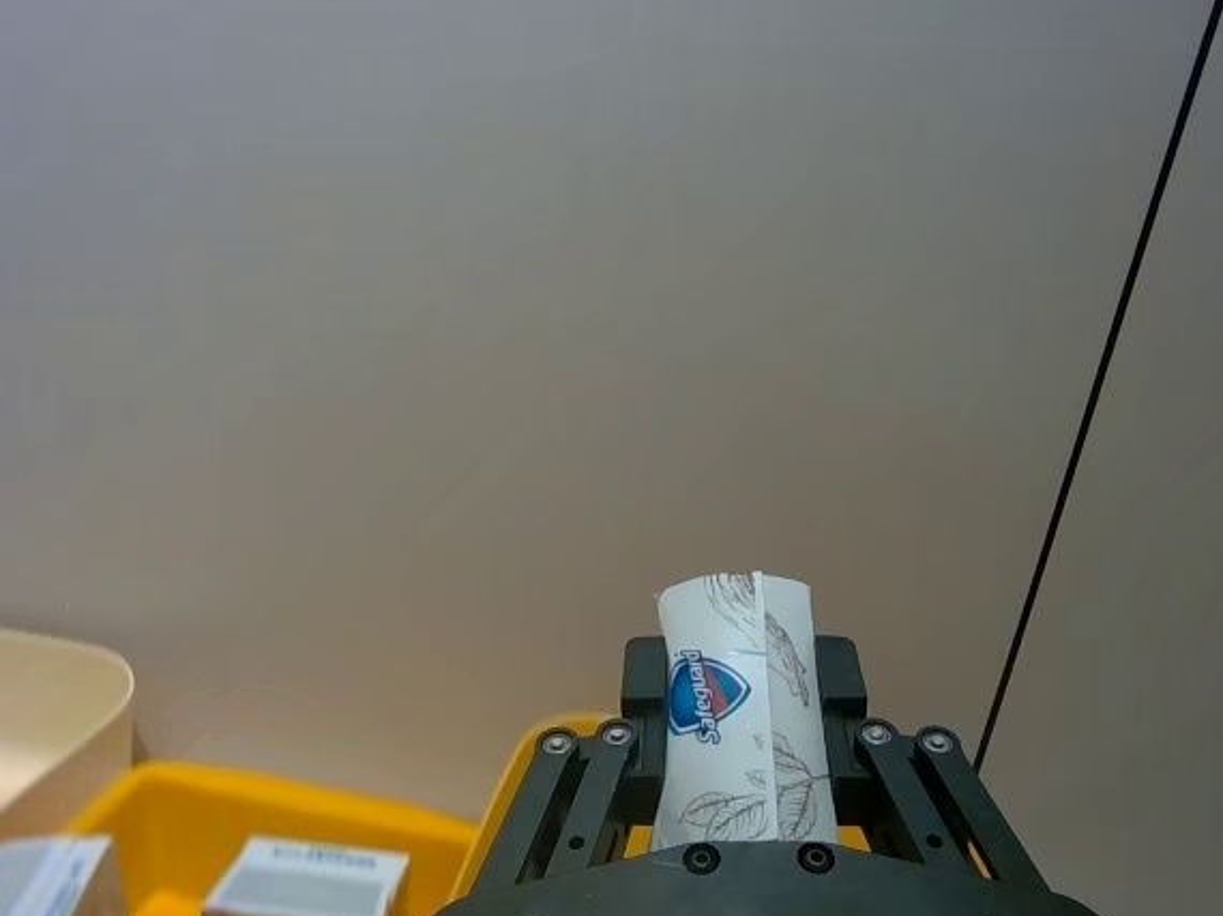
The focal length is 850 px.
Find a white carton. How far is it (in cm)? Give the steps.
Pixel: (728, 726)
Opposite edges: (669, 712), (817, 704)
Span in the image = √((817 − 669)² + (712 − 704)²) = 148 px
Real span ≈ 2.7 cm
Distance = focal length × real span / span in the image = 850 × 2.7 / 148 = 15.5 cm
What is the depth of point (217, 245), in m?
0.383
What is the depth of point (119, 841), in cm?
37.0
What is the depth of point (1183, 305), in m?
0.357
